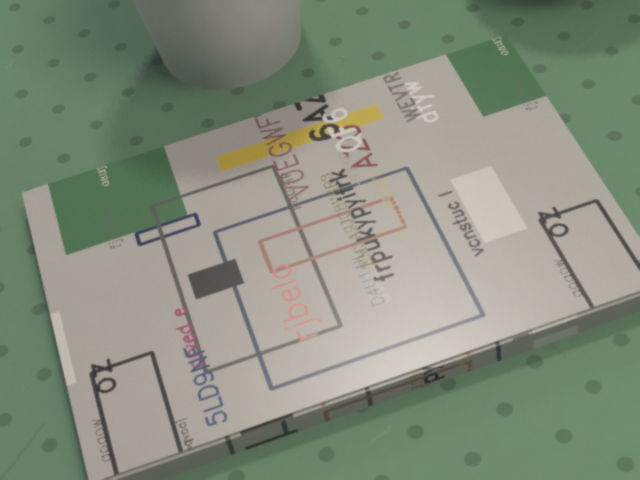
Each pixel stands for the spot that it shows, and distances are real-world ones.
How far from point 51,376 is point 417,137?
0.149 m

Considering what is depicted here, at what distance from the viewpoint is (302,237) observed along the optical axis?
437 mm

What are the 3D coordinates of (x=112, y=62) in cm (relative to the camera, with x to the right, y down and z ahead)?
(-8.2, -7.0, 52.2)

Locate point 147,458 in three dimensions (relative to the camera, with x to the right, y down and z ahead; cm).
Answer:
(-5.1, 6.5, 39.0)

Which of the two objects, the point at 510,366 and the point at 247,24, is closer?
the point at 510,366

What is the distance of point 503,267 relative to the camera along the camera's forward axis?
41.8cm

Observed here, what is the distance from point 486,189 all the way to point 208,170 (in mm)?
98

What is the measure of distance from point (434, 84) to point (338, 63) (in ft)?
0.150

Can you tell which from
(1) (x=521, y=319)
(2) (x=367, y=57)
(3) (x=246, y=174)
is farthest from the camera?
(2) (x=367, y=57)

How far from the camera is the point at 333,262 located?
1.406 feet

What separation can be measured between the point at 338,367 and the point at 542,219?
0.279ft

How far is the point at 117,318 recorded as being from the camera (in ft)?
1.397

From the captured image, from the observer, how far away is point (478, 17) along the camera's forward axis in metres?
0.510

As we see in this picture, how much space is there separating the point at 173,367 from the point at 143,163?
0.300 feet

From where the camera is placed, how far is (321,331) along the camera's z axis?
1.350 ft

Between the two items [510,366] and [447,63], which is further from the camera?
[447,63]

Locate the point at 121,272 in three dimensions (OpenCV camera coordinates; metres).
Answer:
(-0.066, 0.011, 0.438)

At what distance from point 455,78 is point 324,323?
11.6 centimetres

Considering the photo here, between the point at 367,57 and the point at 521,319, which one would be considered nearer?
the point at 521,319

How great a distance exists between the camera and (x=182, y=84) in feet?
1.667

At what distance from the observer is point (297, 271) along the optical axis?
428 millimetres

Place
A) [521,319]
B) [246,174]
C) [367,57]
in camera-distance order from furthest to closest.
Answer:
[367,57]
[246,174]
[521,319]

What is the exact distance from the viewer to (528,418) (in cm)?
39.2
